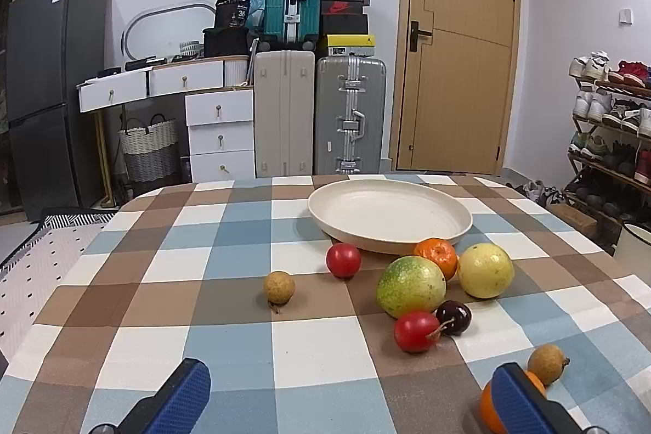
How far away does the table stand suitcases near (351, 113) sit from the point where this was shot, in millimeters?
The table stand suitcases near (351, 113) appears at a camera distance of 1539 mm.
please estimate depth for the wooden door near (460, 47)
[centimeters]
The wooden door near (460, 47) has a depth from the camera of 187.0 cm.
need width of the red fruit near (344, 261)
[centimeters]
From the image, the width of the red fruit near (344, 261) is estimated at 3.1 cm.
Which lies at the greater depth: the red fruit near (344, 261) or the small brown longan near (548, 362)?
Of the red fruit near (344, 261) and the small brown longan near (548, 362), the one sitting further away is the red fruit.
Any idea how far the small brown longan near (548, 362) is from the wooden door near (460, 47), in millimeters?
From the small brown longan near (548, 362) to the wooden door near (460, 47) it is 2367 mm.
